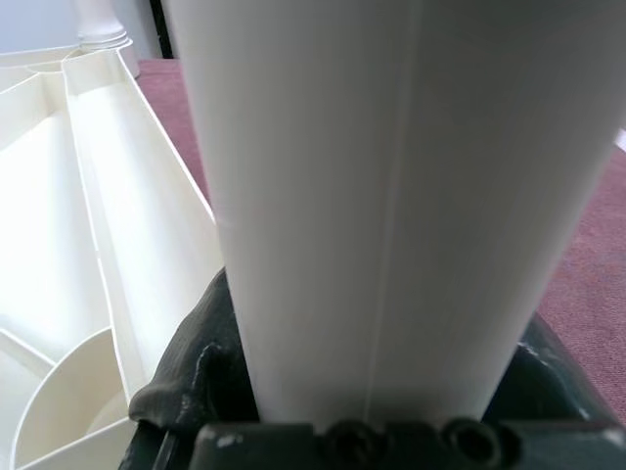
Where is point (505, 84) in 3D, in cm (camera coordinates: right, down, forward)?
(2.3, -1.7, 4.6)

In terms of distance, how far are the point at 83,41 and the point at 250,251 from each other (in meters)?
0.53

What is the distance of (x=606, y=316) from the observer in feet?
0.68

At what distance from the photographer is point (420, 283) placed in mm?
60

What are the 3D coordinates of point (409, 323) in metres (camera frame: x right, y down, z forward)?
(0.015, 0.015, 0.064)

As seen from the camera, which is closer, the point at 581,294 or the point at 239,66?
the point at 239,66

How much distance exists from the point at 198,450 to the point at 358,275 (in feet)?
0.11

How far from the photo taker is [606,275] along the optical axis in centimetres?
23.4

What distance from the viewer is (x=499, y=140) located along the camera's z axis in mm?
49

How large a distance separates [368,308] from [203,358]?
2.7 centimetres

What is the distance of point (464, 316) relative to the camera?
0.06 m

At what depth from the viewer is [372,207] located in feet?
0.18

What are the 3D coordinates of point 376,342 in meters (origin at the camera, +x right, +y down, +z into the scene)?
(0.010, 0.019, 0.066)

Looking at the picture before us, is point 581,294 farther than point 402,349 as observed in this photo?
Yes

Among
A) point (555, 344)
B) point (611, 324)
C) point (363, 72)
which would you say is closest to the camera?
point (363, 72)

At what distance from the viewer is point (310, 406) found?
0.06 meters

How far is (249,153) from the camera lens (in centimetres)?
5.6

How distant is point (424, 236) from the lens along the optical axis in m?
0.06

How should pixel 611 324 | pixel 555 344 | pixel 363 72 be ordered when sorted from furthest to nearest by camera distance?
pixel 611 324, pixel 555 344, pixel 363 72

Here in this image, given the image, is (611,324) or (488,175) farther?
(611,324)

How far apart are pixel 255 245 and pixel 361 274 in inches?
0.69
